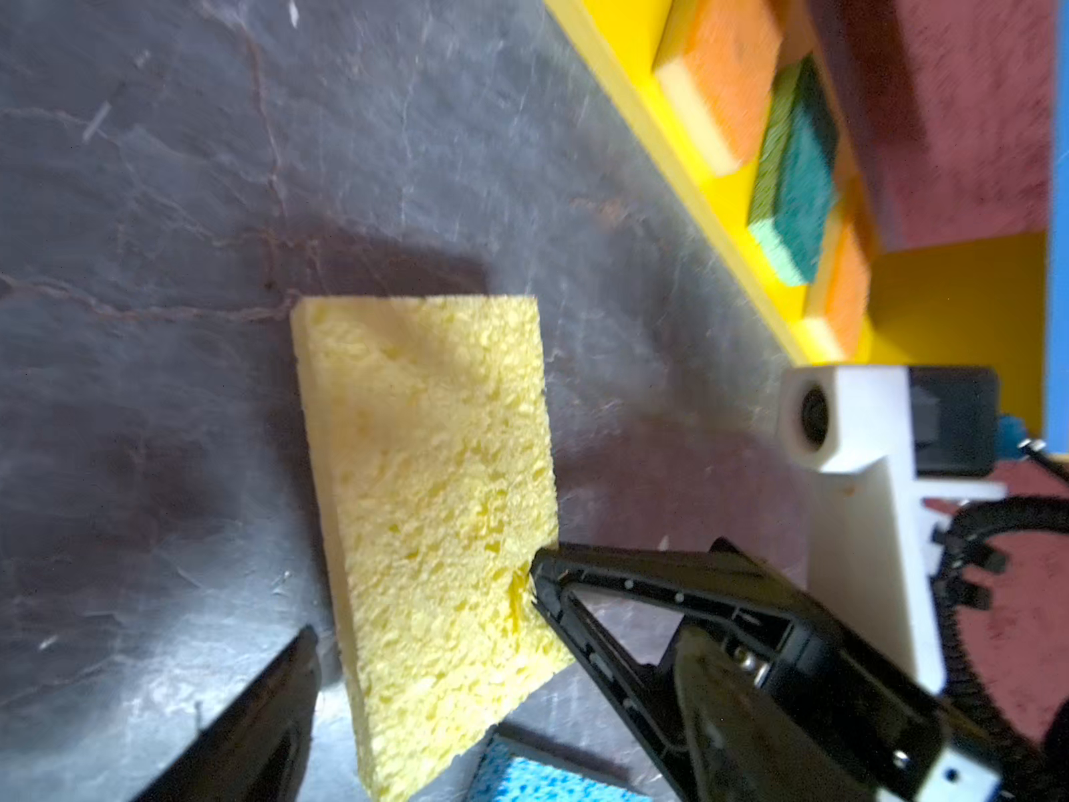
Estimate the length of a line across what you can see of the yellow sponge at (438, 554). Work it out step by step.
True size ≈ 11.8 cm
Opposite edges: (412, 297), (459, 754)
Apparent size = √((459 − 412)² + (754 − 297)²) = 459 px
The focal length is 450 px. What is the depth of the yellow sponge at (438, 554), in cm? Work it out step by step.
Distance = focal length × true size ÷ apparent size = 450 × 11.8 ÷ 459 = 11.6 cm
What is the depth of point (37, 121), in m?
0.09
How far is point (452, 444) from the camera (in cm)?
12.7
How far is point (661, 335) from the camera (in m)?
0.24
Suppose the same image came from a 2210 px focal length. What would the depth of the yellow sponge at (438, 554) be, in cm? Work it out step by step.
Distance = focal length × true size ÷ apparent size = 2210 × 11.8 ÷ 459 = 56.8 cm
